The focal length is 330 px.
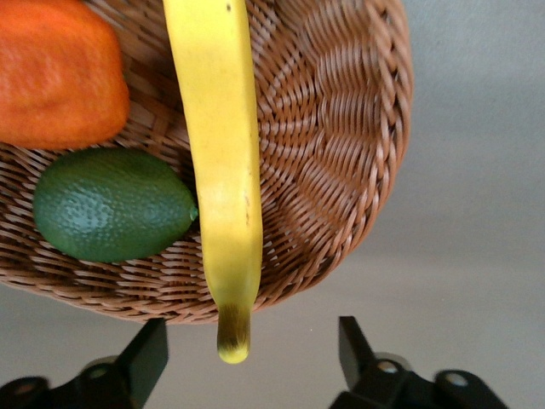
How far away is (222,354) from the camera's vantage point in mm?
155

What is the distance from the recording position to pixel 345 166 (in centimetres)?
18.1

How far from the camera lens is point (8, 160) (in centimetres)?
20.3

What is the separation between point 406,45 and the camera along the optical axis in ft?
0.458

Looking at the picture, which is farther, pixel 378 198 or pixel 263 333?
pixel 263 333

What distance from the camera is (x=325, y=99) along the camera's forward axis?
191 millimetres

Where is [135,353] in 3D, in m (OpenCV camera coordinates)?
(-0.051, 0.054, 0.120)

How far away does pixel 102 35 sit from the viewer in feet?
0.473

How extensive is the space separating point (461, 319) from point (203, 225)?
0.273m

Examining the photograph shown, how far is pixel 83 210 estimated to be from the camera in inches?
6.44

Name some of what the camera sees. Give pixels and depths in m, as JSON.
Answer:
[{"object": "avocado", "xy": [111, 204], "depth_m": 0.166}, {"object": "basket", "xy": [341, 128], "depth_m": 0.185}]

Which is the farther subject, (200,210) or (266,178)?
(266,178)

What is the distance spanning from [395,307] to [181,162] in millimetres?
228

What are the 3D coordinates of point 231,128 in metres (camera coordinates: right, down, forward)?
(-0.022, -0.039, 0.165)

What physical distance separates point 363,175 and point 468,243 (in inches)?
6.48

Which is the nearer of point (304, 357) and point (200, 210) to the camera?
point (200, 210)

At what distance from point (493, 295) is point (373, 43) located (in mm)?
275

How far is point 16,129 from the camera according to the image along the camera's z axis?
138 millimetres
